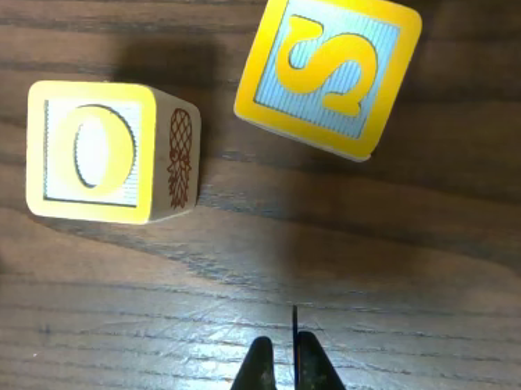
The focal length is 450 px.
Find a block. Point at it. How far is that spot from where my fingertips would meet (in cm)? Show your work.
Where the fingertips would meet: at (272, 375), depth: about 9.5 cm
Block: at (331, 52), depth: about 8.6 cm
Ahead = object depth - fingertip depth = 8.6 - 9.5 = -0.9 cm
Right of the fingertips: about 1.1 cm
Down from the fingertips: about -6.5 cm
Total distance = sqrt(ahead^2 + right^2 + down^2) = sqrt((-0.9)^2 + 1.1^2 + (-6.5)^2) = 6.7 cm
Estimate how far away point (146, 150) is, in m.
0.094
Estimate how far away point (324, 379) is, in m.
0.073
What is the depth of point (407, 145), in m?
0.115
